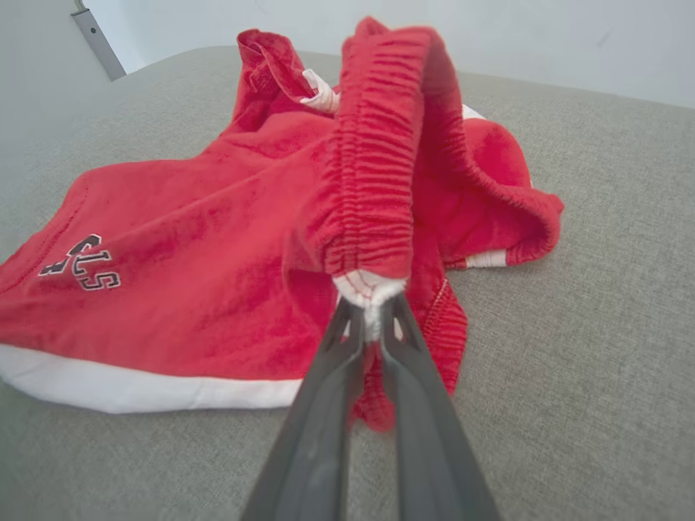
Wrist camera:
Estimate how far from the lens the gathered waistband at pixel (374, 159) is. A rough figure will do. Don't use digits. Answer: ten centimetres
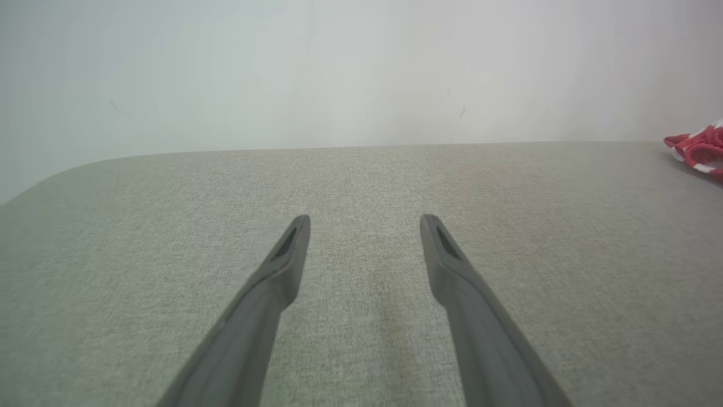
Estimate how far from the lens the spot at pixel (459, 92) is. A rough figure will do. Don't use digits. Answer: fifty centimetres
